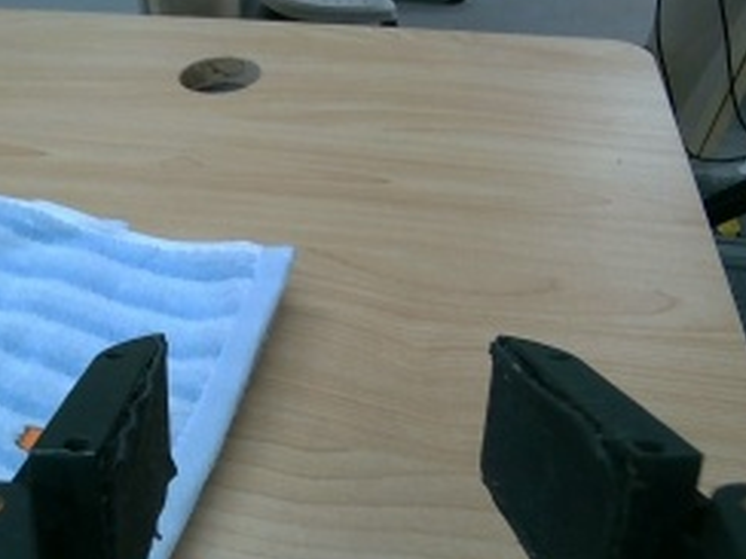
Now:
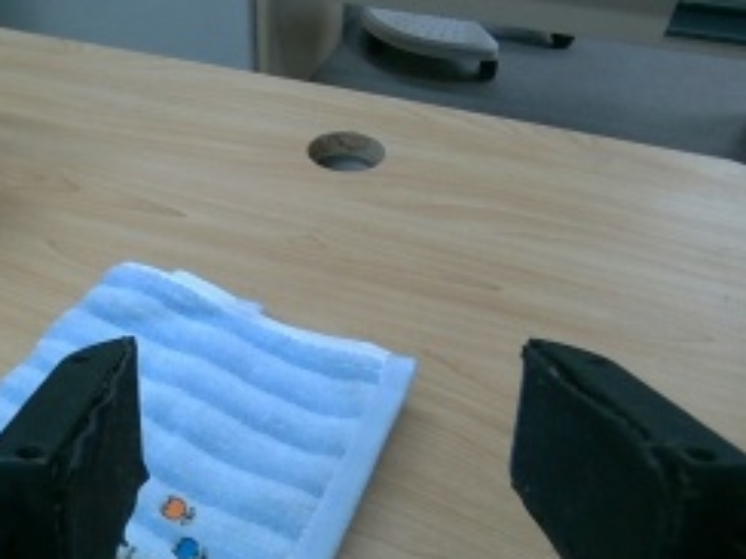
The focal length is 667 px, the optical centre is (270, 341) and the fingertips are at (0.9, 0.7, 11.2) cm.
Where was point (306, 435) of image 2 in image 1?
[180, 343]
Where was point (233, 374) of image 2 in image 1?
[96, 292]
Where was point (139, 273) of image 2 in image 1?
out of view
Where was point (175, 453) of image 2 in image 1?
[30, 380]
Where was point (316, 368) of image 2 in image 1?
[188, 274]
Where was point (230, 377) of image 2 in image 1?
[93, 296]
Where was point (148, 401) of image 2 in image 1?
out of view
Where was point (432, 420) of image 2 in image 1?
[322, 314]
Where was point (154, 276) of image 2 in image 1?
[2, 204]
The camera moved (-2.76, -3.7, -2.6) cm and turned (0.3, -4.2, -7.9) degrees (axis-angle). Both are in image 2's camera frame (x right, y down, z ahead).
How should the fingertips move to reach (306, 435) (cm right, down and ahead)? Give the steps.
Match in image 1: (180, 343)
Lens distortion: small
With the camera's turn undone = (180, 343) rotated by (-0.3, 4.2, 7.9) degrees = (230, 338)
Shift in y = 338 - 435 = -97 px
Pixels from centre = 338 - 341 = -3 px
Depth = (focal length * move down - pixels from centre * move ahead) / shift = (667 * (-3.7) - (-3) * (-2.6)) / (-97) = (-2467.9 - 7.8) / (-97) = -2475.7 / (-97) = 25.5 cm
Right of the camera = (x - centre x) * depth / focal length = (306 - 270) * 25.5 / 667 = 1.4 cm
Down from the camera = (y - centre y) * depth / focal length = (435 - 341) * 25.5 / 667 = 3.6 cm
Offset = (right, down, depth) - fingertips = (1.4, 3.6, 25.5) - (0.9, 0.7, 11.2) = (0.5, 2.9, 14.3) cm
Would the fingertips close on that exact spot? no
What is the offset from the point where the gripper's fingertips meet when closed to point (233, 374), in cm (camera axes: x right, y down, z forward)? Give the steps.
Match in image 1: (96, 292)
Lens distortion: small
With the camera's turn undone = (96, 292) rotated by (-0.3, 4.2, 7.9) degrees = (155, 277)
Shift in y = 277 - 374 = -97 px
Pixels from centre = 277 - 341 = -64 px
Depth = (focal length * move down - pixels from centre * move ahead) / shift = (667 * (-3.7) - (-64) * (-2.6)) / (-97) = (-2467.9 - 166.4) / (-97) = -2634.3 / (-97) = 27.2 cm
Right of the camera = (x - centre x) * depth / focal length = (233 - 270) * 27.2 / 667 = -1.5 cm
Down from the camera = (y - centre y) * depth / focal length = (374 - 341) * 27.2 / 667 = 1.3 cm
Offset = (right, down, depth) - fingertips = (-1.5, 1.3, 27.2) - (0.9, 0.7, 11.2) = (-2.4, 0.6, 16.0) cm
Would the fingertips close on that exact spot? no
